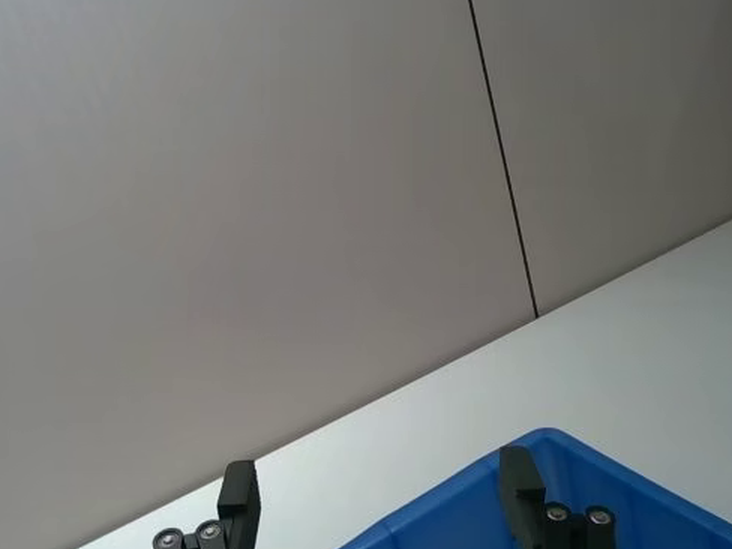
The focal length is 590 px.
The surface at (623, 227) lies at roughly 28.4 inches from the camera.
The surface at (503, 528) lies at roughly 14.6 inches from the camera.
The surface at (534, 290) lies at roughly 27.1 inches from the camera.
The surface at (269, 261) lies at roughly 21.5 inches from the camera.
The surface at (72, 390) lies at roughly 19.4 inches from the camera.
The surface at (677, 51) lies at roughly 27.5 inches from the camera.
